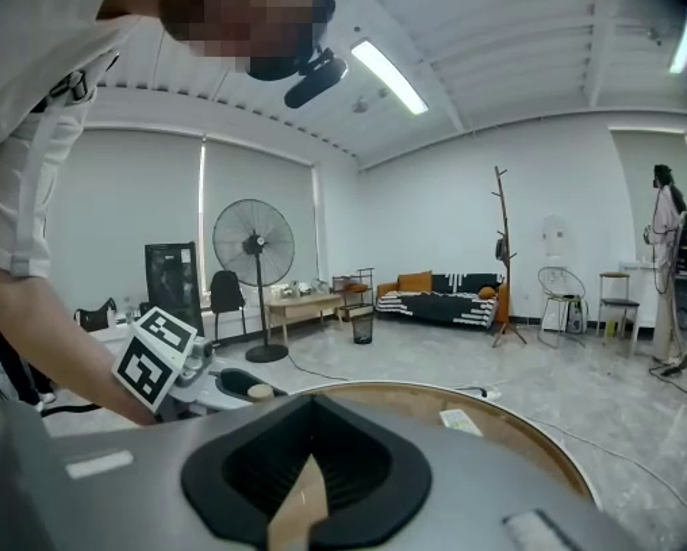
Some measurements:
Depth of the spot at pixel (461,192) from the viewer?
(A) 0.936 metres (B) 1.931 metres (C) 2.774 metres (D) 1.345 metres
C
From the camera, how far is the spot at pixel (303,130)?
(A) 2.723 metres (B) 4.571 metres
A
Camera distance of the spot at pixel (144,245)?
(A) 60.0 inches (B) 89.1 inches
A
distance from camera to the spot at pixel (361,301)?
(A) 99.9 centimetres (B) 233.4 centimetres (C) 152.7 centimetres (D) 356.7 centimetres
D
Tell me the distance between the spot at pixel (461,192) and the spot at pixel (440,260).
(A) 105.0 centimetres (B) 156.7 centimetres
A
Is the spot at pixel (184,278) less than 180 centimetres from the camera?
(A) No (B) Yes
B
